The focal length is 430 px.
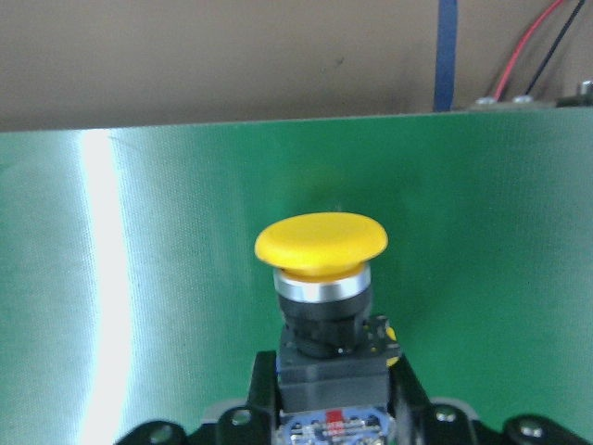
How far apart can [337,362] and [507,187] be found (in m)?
0.099

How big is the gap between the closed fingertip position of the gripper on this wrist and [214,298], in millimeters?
57

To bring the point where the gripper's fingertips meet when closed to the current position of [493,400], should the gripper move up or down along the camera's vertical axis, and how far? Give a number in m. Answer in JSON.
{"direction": "down", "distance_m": 0.021}

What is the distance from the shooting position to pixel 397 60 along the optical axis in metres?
0.227

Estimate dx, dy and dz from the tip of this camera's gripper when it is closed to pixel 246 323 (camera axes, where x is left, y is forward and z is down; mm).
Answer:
(34, 21, -15)

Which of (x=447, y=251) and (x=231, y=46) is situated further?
(x=231, y=46)

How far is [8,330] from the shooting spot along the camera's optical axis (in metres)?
0.179

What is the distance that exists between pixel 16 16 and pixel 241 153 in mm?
156

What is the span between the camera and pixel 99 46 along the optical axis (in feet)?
0.733

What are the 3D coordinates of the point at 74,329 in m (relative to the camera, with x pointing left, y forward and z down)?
(0.094, 0.180, 0.045)

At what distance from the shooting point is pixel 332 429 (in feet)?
0.446

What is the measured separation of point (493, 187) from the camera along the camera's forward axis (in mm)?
172

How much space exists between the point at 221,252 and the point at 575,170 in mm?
145

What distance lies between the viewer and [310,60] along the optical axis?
0.743 feet

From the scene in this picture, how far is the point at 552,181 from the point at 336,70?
0.117 metres

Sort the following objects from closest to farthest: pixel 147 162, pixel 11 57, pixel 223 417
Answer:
pixel 223 417 → pixel 147 162 → pixel 11 57

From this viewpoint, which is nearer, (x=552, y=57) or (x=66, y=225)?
(x=66, y=225)

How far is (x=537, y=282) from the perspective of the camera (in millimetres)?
180

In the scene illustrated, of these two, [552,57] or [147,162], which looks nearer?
[147,162]

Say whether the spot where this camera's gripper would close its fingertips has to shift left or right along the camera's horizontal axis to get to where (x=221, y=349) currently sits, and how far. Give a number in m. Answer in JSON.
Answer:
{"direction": "left", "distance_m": 0.044}

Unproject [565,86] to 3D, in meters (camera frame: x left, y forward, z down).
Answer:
(-0.144, 0.231, -0.073)

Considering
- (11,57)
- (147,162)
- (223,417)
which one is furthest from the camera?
(11,57)

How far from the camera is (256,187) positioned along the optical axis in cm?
17.0

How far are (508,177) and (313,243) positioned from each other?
0.090m

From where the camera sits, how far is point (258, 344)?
183 millimetres

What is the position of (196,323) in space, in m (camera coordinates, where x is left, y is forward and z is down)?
(0.043, 0.180, 0.042)

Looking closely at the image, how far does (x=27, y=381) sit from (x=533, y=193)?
225 mm
